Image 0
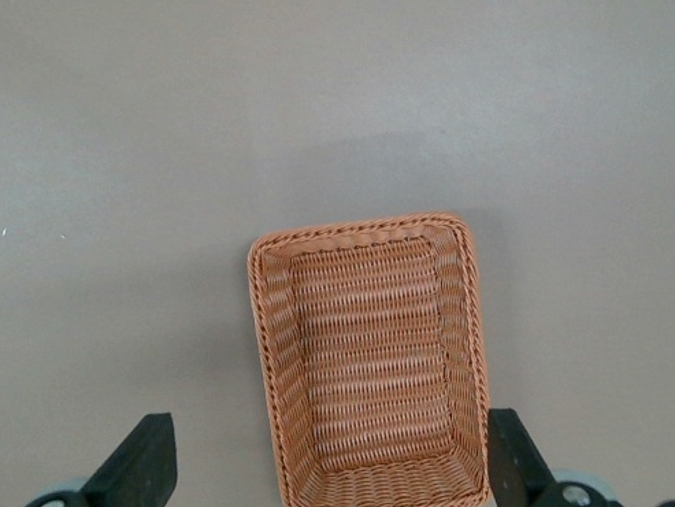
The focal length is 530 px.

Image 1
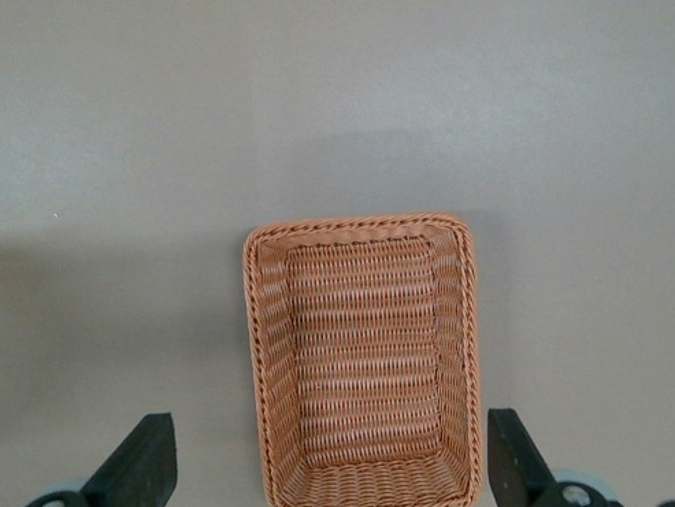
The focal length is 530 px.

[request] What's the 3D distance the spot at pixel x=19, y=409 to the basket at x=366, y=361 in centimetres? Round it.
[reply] 43 cm.
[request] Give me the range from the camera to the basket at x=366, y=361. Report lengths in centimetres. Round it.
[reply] 64 cm.
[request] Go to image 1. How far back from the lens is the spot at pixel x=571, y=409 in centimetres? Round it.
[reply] 63 cm.
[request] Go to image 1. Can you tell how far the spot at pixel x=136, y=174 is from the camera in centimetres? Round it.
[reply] 62 cm.
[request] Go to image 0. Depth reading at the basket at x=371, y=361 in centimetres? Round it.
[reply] 65 cm.
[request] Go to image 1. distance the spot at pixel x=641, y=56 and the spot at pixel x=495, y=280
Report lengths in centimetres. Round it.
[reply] 30 cm.
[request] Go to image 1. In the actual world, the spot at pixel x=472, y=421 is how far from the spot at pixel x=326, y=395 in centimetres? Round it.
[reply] 17 cm.
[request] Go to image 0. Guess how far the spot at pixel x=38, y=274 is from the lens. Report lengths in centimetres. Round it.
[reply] 66 cm.
